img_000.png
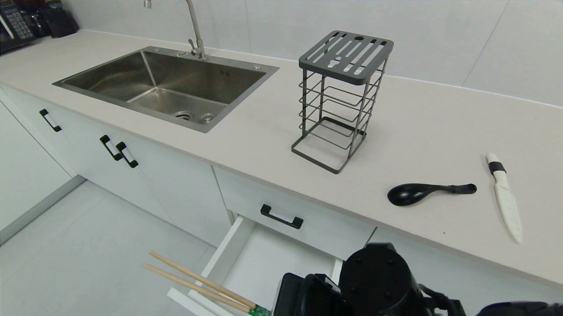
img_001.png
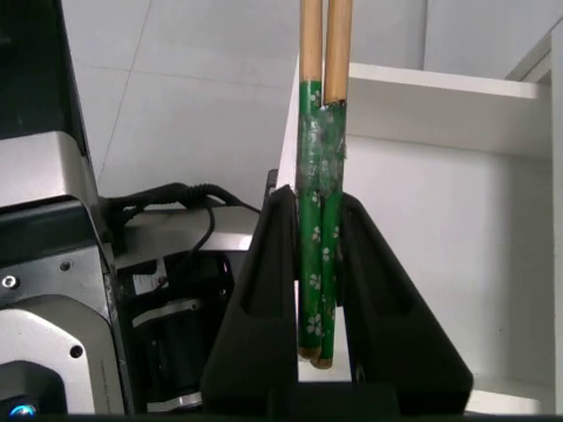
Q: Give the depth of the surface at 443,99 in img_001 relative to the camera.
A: Looks like 41.6 centimeters.
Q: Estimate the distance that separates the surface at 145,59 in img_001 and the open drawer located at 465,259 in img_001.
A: Estimated: 92.5 centimeters.
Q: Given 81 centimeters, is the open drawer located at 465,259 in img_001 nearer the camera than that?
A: Yes.
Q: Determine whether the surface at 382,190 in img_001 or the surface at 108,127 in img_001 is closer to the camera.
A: That's the surface at 382,190 in img_001.
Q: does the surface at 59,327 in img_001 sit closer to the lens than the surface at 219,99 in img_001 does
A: Yes.
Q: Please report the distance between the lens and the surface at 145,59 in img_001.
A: The surface at 145,59 in img_001 sits about 101.4 centimeters away.
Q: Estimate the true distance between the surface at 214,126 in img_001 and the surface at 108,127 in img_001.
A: roughly 27.8 centimeters
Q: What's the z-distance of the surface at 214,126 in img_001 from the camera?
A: It's roughly 94.7 centimeters from the lens.
